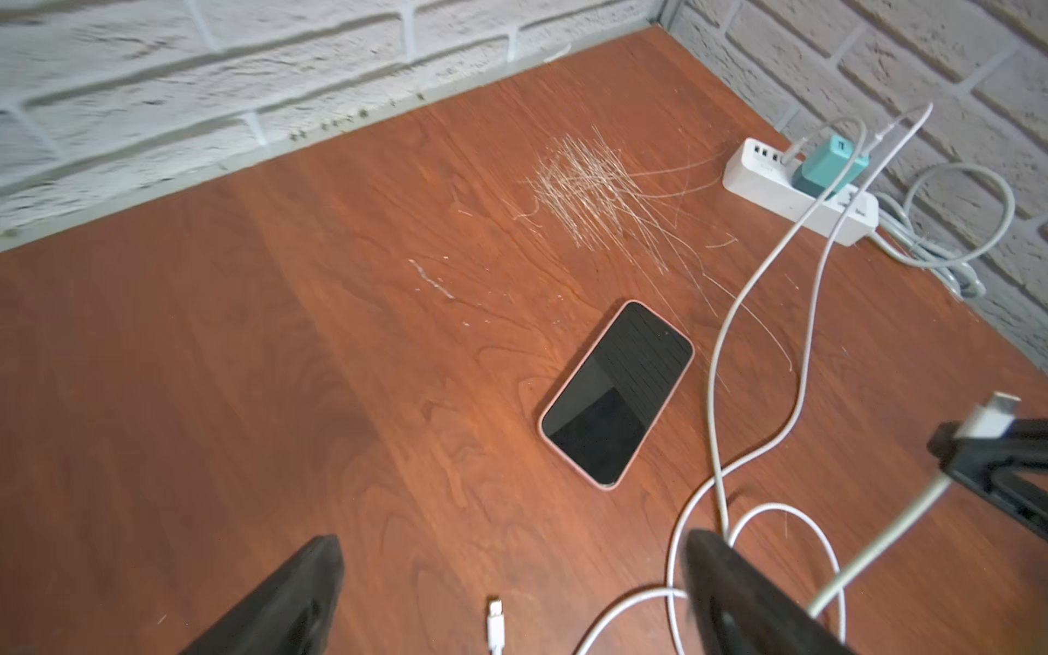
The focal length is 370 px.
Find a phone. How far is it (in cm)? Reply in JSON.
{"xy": [598, 419], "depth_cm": 28.8}
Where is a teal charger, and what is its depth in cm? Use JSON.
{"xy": [813, 176], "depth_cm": 36.4}
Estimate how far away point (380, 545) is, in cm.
24.0
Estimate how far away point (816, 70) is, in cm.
45.1
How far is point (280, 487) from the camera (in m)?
0.244
